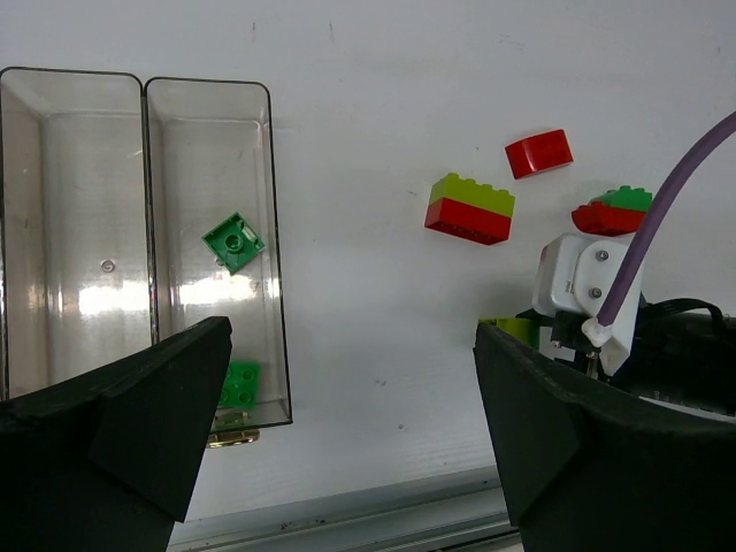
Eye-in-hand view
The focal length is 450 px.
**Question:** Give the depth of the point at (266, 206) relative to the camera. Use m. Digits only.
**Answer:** 0.353

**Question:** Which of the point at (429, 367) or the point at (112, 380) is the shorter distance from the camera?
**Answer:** point at (112, 380)

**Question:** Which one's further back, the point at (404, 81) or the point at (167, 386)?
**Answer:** point at (404, 81)

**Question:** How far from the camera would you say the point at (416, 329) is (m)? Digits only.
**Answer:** 0.378

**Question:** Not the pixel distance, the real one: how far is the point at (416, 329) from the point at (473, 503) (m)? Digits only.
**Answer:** 0.159

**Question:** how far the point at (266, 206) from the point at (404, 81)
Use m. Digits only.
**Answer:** 0.165

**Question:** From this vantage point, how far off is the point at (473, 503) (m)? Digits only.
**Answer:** 0.387

